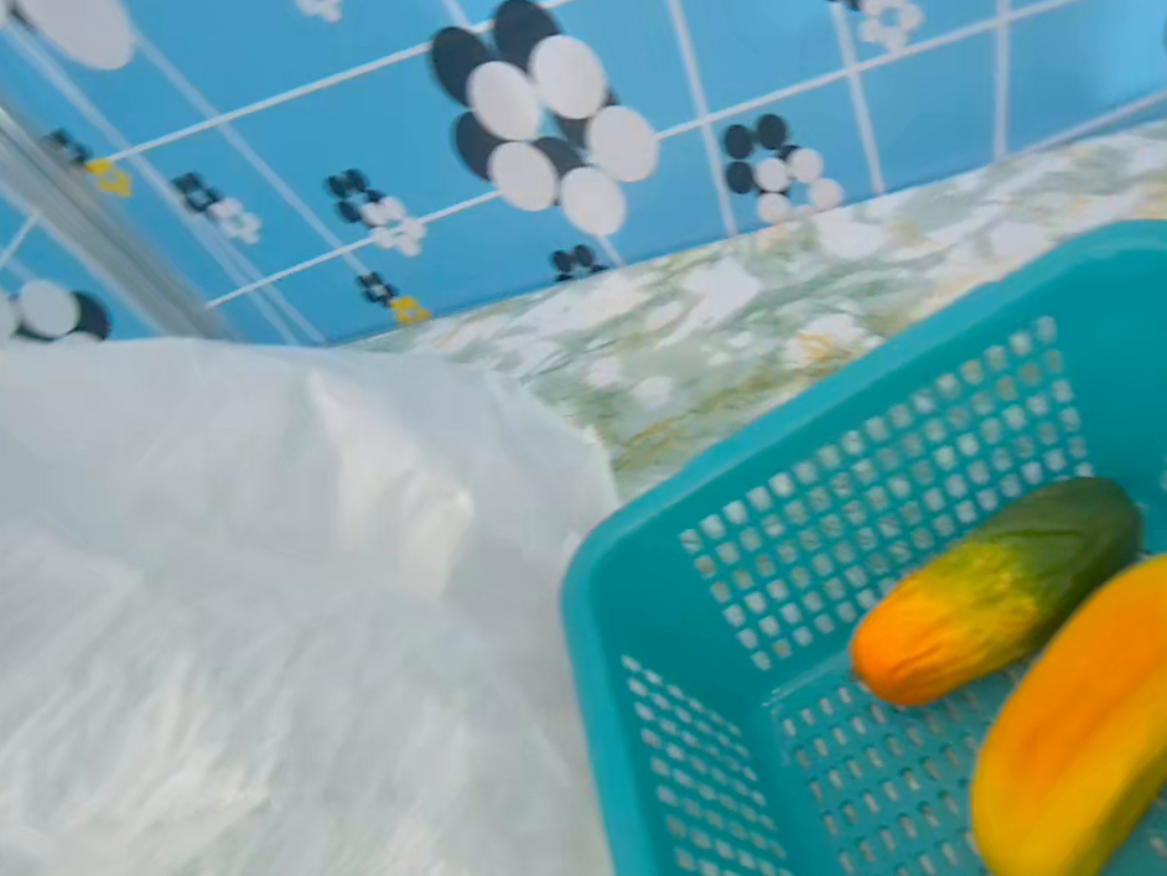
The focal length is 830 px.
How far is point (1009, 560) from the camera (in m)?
0.313
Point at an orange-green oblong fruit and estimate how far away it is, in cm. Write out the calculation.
Location: (995, 586)
Edge pixels: (867, 687), (1130, 500)
Size in the image = √((1130 − 867)² + (687 − 500)²) = 323 px
Actual size ≈ 12.1 cm
Distance from the camera = focal length × actual size / size in the image = 830 × 12.1 / 323 = 31.1 cm
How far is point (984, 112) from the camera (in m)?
0.547
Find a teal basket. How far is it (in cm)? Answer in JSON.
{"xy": [610, 595], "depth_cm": 31.9}
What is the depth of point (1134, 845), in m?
0.284
